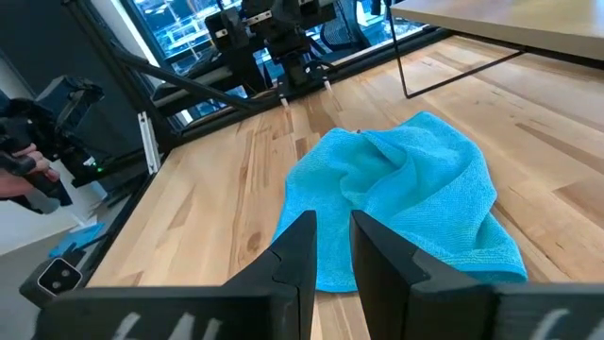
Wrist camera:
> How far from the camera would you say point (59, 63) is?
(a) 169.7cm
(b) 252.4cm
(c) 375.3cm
(b)
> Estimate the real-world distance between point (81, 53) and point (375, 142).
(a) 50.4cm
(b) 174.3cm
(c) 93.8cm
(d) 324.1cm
(d)
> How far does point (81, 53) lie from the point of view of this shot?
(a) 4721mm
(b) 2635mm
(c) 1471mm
(b)
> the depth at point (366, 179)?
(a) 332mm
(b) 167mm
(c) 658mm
(a)
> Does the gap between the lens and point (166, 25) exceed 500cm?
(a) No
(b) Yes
(a)
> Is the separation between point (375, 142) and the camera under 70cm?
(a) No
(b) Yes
(b)
